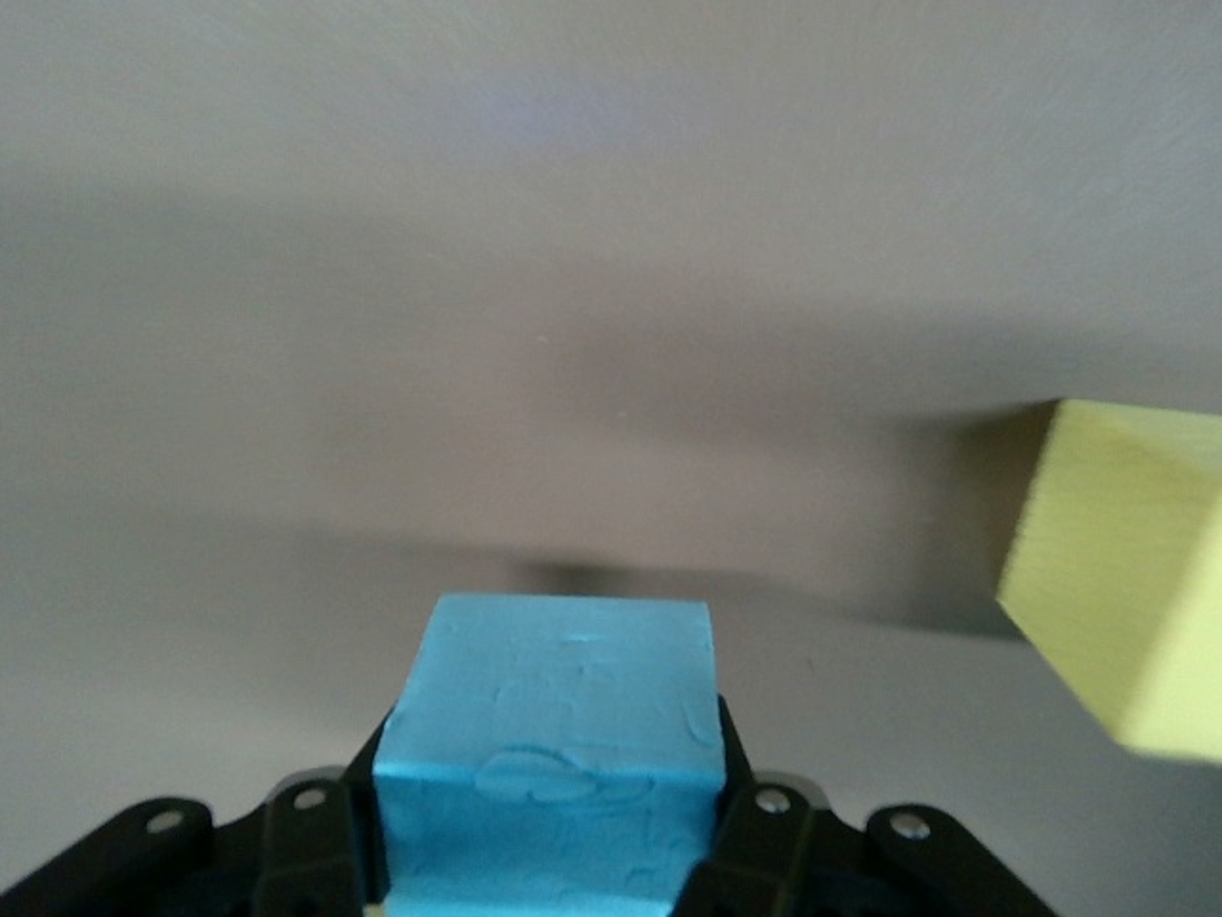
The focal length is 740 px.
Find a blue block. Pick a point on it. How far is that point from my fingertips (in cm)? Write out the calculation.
Where the fingertips would meet: at (567, 730), depth ~ 16.4 cm
Blue block: at (548, 765), depth ~ 12.7 cm
Forward = object depth - fingertip depth = 12.7 - 16.4 = -3.7 cm
Right of the fingertips ~ -0.1 cm
Down from the fingertips ~ -0.7 cm
Total distance = sqrt(forward**2 + right**2 + down**2) = sqrt((-3.7)**2 + (-0.1)**2 + (-0.7)**2) = 3.8 cm
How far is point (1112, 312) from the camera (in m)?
0.184
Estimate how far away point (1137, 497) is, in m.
0.155
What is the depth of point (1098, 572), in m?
0.164
